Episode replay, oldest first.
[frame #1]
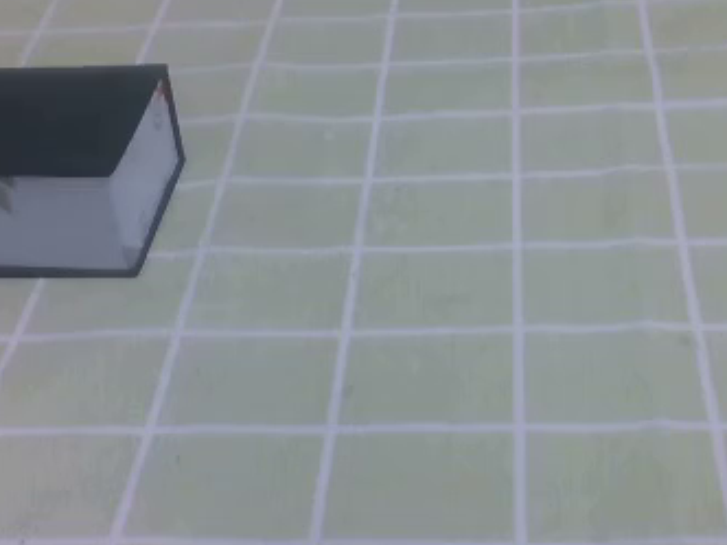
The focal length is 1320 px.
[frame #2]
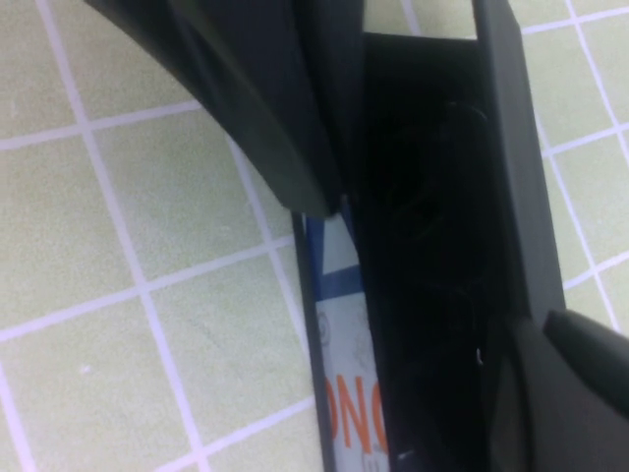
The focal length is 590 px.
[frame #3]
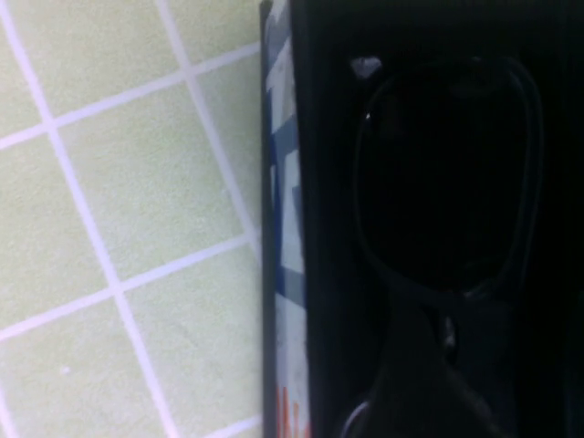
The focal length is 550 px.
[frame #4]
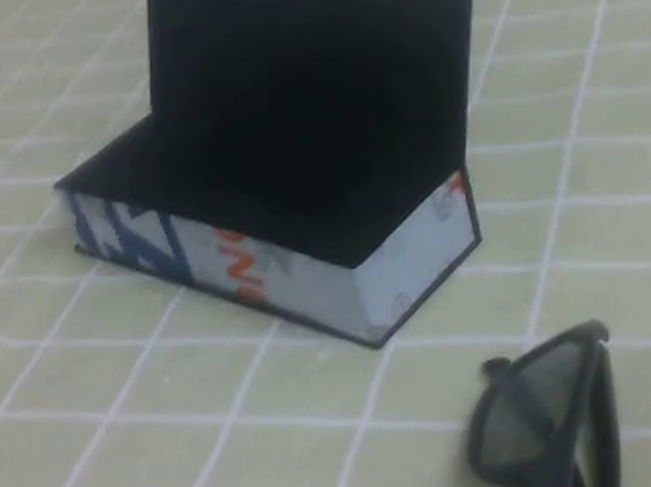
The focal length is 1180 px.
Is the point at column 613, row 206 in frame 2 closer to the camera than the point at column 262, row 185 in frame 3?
No.

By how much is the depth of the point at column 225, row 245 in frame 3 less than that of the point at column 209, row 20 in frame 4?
32 cm.

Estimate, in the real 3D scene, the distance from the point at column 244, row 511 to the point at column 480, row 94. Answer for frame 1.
23 cm.

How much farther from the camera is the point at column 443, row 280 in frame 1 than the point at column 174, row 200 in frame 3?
25 cm.

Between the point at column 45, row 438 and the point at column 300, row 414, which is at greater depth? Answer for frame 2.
The point at column 300, row 414.

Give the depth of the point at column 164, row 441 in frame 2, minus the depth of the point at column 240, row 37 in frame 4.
-31 cm.

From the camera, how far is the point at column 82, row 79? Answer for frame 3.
16 cm.

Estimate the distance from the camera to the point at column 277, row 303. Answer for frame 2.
19 cm.

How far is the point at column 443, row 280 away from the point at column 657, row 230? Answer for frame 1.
7 cm.

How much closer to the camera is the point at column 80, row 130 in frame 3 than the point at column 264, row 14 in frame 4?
31 cm.

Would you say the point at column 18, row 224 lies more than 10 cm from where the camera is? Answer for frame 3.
Yes.

